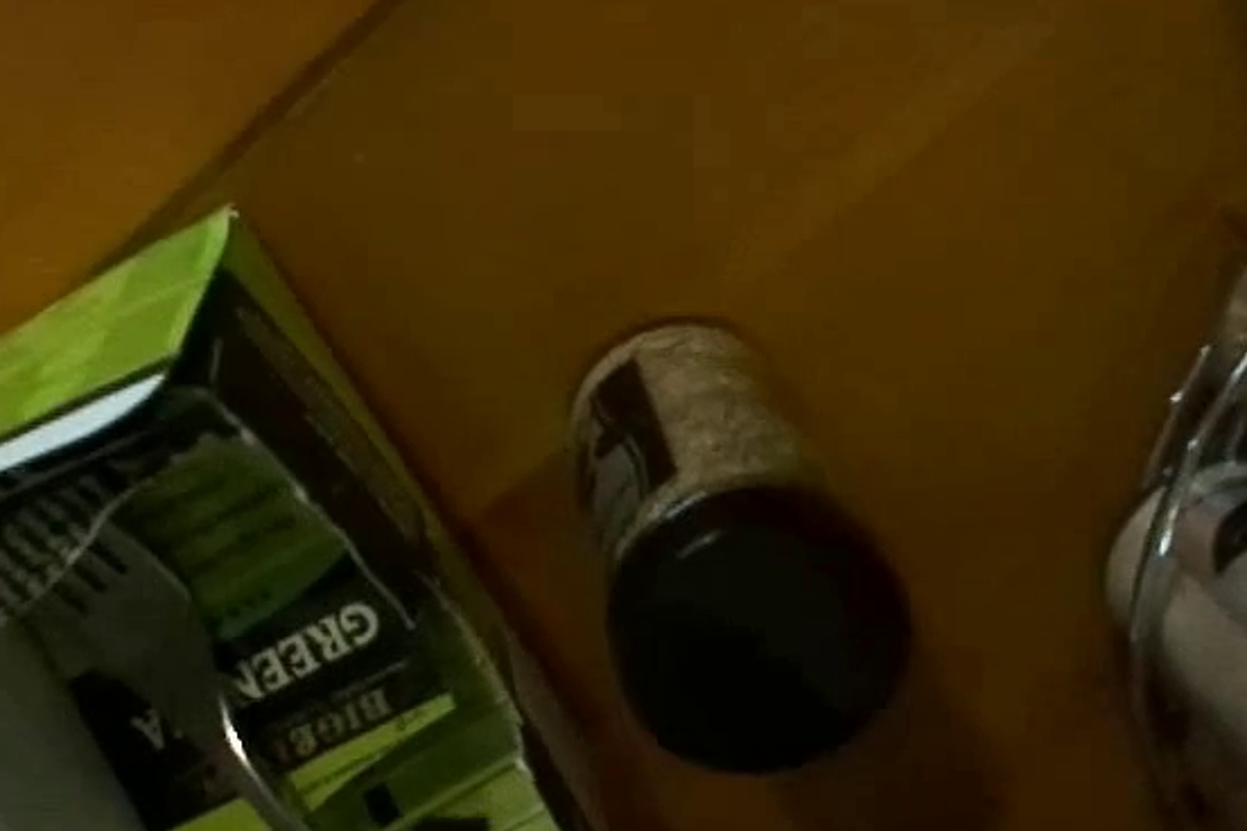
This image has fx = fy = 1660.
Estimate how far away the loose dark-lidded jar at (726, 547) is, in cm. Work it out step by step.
Real span: about 3.8 cm
Opposite edges: (605, 626), (824, 485)
Span in the image = sqrt((824 - 605)^2 + (626 - 485)^2) = 260 px
Distance from the camera = focal length * real span / span in the image = 1660 * 3.8 / 260 = 24.3 cm
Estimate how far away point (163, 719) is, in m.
0.287
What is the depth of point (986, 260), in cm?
30.9
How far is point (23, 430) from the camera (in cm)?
21.8
